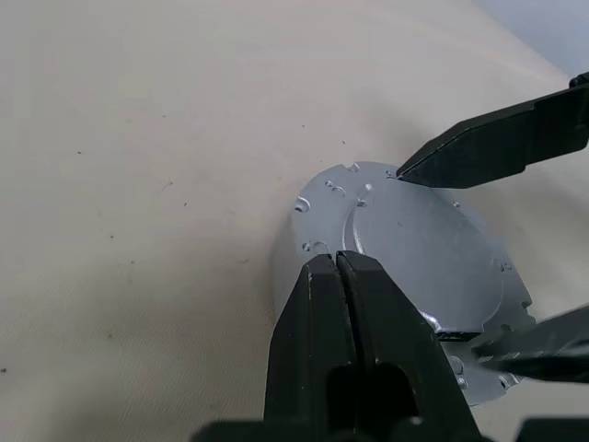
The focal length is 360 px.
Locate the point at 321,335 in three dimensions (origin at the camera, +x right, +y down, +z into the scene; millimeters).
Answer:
(5, 20, 65)

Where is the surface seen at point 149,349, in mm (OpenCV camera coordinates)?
(-45, 38, 111)

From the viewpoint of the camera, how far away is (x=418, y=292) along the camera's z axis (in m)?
0.117

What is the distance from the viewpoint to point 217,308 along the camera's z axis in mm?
126

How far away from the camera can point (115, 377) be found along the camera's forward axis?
0.104 meters

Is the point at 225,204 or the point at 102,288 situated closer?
the point at 102,288

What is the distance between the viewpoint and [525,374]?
0.098 metres

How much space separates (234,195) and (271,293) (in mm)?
46

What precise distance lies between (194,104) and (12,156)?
0.260ft

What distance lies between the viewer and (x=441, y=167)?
14.4 cm

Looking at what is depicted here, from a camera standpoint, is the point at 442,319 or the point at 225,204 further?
the point at 225,204

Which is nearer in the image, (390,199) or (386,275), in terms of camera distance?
(386,275)

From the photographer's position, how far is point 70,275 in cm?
11.3

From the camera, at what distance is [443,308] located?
116 millimetres

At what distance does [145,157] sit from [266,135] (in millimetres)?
62

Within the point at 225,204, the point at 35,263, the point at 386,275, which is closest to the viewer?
the point at 386,275

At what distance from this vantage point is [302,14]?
0.925 ft

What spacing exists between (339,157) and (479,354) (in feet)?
0.398

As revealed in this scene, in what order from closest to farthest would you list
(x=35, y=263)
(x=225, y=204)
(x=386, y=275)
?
(x=386, y=275), (x=35, y=263), (x=225, y=204)

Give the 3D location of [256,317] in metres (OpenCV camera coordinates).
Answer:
(-0.014, 0.033, 0.130)

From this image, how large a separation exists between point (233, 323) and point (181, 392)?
0.027 meters

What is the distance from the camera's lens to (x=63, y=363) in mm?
101
